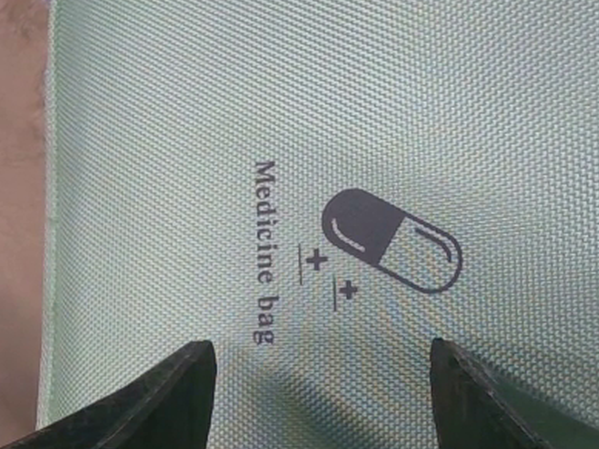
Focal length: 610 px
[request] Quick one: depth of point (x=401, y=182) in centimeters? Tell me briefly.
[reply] 15.7 cm.
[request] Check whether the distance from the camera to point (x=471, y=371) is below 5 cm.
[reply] no
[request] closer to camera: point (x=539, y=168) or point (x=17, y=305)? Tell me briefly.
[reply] Point (x=539, y=168).
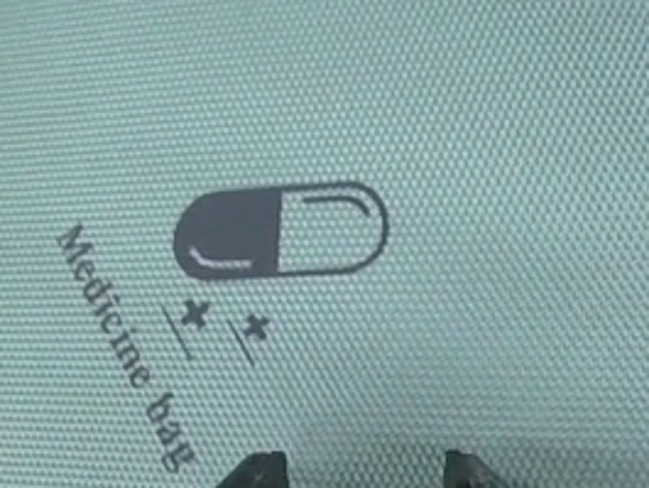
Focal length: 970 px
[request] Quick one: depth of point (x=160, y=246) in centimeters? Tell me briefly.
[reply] 18.0 cm.
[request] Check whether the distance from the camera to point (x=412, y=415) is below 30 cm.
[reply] yes
